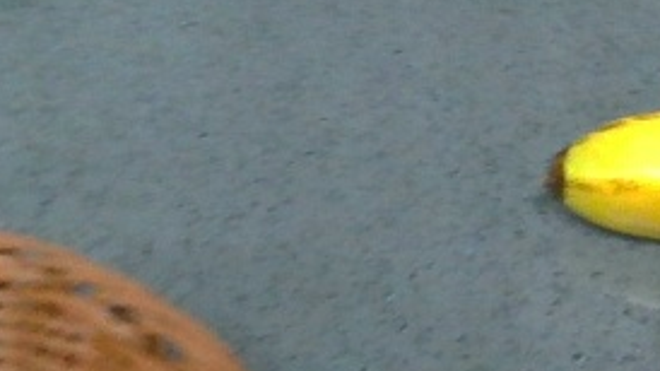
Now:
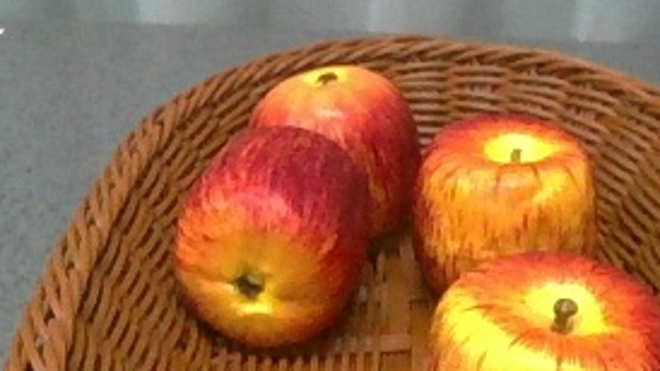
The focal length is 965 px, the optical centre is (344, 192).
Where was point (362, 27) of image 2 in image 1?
out of view
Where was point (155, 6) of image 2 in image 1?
out of view
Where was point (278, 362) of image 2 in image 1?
out of view
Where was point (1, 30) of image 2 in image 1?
out of view
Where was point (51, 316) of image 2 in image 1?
out of view
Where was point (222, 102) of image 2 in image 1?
out of view
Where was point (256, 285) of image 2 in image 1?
out of view
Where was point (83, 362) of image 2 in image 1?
out of view
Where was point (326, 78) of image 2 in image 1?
out of view
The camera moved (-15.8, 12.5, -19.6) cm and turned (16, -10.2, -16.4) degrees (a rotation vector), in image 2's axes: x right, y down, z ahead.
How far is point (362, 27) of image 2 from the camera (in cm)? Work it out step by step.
Match in image 1: out of view, so can't triangulate
Depth: about 67.2 cm
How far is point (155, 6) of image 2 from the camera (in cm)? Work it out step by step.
Match in image 1: out of view, so can't triangulate
Depth: about 67.3 cm
